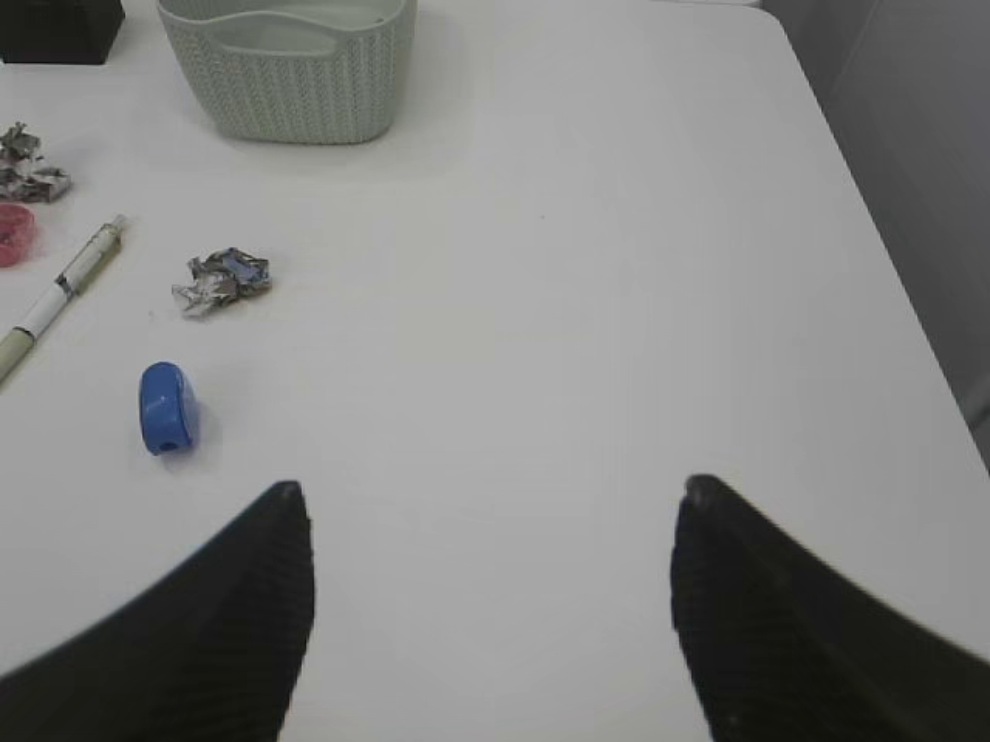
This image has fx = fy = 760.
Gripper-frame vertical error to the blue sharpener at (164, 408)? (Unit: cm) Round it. 10 cm down
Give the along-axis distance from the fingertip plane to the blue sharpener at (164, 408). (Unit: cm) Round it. 21 cm
